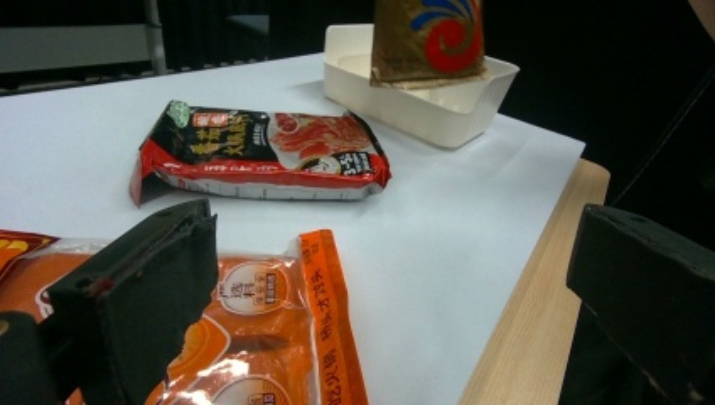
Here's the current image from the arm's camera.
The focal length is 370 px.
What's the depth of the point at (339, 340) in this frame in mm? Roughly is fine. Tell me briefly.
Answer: Around 178 mm.
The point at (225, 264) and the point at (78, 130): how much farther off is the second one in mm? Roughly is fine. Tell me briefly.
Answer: The point at (78, 130) sits 137 mm further back.
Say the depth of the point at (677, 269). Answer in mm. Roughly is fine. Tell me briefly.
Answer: Around 61 mm.
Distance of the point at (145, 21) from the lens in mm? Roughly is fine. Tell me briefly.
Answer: Around 1639 mm.
